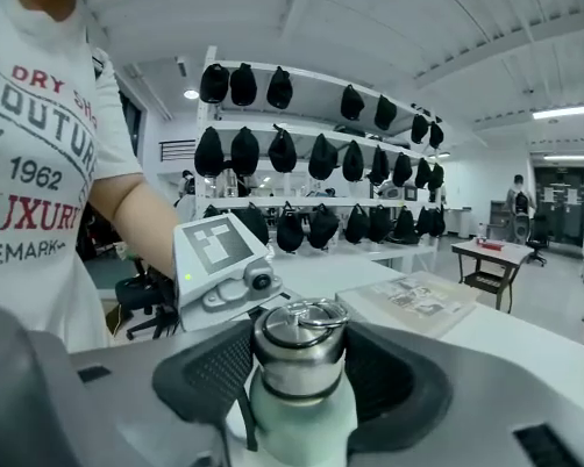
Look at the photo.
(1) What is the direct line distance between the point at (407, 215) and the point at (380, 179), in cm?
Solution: 36 centimetres.
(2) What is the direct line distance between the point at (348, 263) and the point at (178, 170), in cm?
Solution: 727 centimetres.
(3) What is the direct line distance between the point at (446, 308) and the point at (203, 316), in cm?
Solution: 34 centimetres.
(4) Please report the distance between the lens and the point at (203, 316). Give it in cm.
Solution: 13 centimetres.
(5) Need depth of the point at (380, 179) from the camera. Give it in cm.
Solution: 108 centimetres.
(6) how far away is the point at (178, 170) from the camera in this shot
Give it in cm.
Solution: 579 centimetres.
